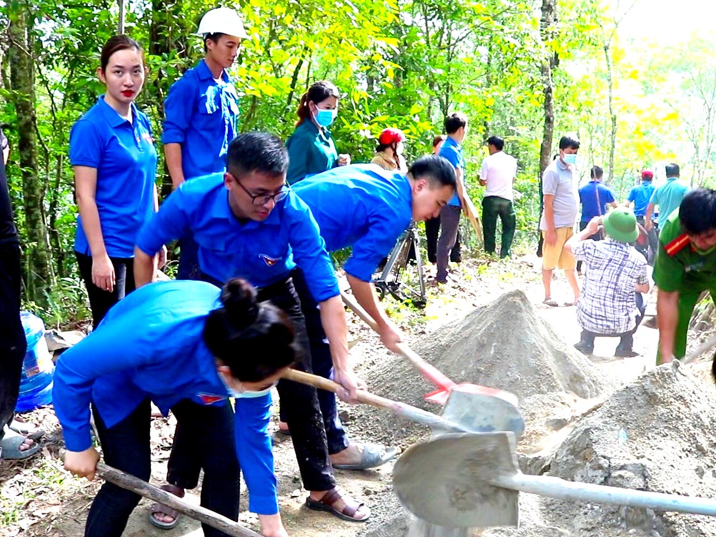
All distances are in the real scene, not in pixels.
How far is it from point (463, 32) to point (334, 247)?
11855 millimetres

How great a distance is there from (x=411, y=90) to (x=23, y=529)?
10.0m

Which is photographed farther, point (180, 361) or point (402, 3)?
point (402, 3)

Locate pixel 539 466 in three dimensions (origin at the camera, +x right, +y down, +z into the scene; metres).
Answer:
(0.82, 0.90, 3.59)

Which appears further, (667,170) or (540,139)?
(540,139)

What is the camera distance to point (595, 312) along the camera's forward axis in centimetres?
648

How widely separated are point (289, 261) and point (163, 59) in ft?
12.8

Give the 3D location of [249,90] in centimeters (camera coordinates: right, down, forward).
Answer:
(-99, -163, 725)

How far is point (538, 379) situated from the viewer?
4939 mm

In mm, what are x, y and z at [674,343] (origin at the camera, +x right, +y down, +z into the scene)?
(1795, 427, 4496)

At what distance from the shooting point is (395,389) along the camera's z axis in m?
5.03

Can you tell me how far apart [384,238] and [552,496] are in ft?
4.37

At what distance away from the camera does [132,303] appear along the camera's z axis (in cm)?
235

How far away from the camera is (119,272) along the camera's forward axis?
3729 mm

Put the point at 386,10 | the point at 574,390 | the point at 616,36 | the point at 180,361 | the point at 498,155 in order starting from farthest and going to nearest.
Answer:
the point at 616,36, the point at 498,155, the point at 386,10, the point at 574,390, the point at 180,361

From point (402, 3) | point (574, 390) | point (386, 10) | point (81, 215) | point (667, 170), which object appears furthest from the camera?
point (402, 3)

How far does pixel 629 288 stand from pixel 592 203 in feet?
15.6

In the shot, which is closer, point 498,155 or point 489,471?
point 489,471

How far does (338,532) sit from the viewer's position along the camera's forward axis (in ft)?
11.3

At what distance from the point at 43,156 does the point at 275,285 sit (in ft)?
14.9

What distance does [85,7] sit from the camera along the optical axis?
6.21 m

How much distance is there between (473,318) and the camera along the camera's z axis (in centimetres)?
534

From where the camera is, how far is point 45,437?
3.96 m
